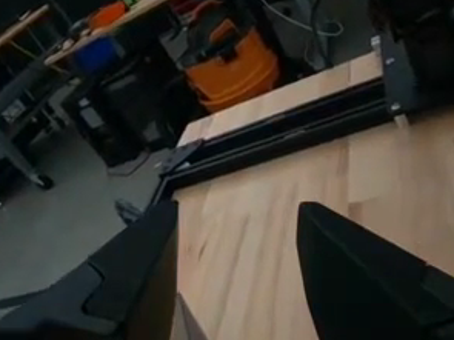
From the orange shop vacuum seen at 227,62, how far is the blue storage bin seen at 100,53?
113.7 centimetres
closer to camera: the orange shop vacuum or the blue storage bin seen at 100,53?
the orange shop vacuum
